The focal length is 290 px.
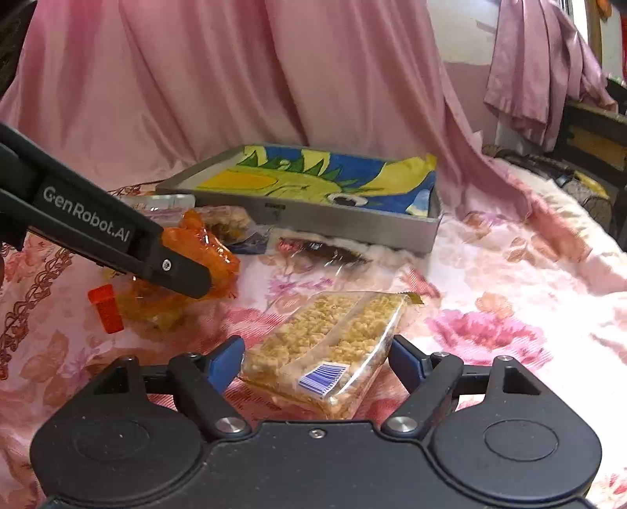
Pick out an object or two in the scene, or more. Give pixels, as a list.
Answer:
- clear puffed-grain packet (333, 337)

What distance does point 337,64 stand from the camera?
0.415m

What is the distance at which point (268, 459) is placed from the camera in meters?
0.047

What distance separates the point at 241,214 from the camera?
26.4cm

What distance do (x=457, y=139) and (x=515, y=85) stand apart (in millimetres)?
373

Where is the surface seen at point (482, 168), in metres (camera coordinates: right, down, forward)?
(0.268, -0.165, 0.399)

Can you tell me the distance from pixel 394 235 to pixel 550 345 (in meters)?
0.187

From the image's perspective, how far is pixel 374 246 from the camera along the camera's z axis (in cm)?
29.3

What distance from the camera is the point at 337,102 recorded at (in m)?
0.454

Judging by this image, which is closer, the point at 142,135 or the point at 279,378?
the point at 279,378

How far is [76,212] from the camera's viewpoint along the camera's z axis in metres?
0.065

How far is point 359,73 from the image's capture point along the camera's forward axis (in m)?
0.426

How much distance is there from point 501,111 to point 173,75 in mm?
778

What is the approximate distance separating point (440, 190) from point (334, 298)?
377 mm

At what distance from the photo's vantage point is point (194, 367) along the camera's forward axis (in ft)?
0.265

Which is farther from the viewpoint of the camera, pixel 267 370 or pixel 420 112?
pixel 420 112

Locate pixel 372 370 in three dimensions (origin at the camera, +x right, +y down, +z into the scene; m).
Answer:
(0.024, 0.043, 0.121)

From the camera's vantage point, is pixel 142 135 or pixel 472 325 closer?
pixel 472 325
